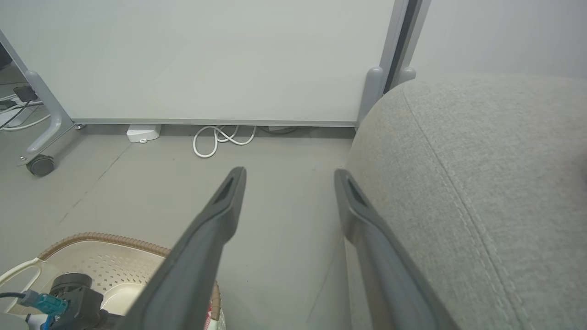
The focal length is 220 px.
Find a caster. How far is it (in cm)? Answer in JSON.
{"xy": [40, 165], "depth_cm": 60.4}
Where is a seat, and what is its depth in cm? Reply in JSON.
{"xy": [481, 183], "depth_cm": 14.6}
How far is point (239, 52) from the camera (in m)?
0.533
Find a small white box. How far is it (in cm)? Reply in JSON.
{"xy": [143, 133], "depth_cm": 71.5}
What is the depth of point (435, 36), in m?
0.488
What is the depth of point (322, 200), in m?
0.556
